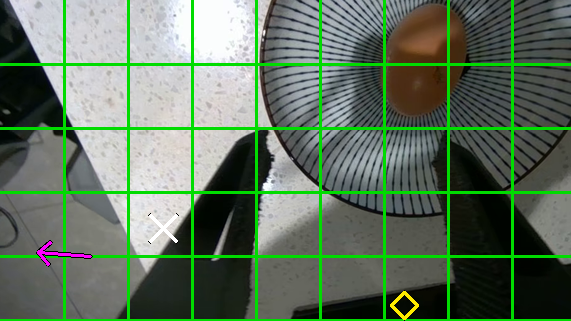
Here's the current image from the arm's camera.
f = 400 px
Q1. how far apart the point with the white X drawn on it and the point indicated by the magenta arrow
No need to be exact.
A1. Around 124 cm.

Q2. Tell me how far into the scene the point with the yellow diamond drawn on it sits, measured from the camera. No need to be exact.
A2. Around 33 cm.

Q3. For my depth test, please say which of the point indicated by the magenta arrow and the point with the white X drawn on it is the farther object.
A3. The point indicated by the magenta arrow.

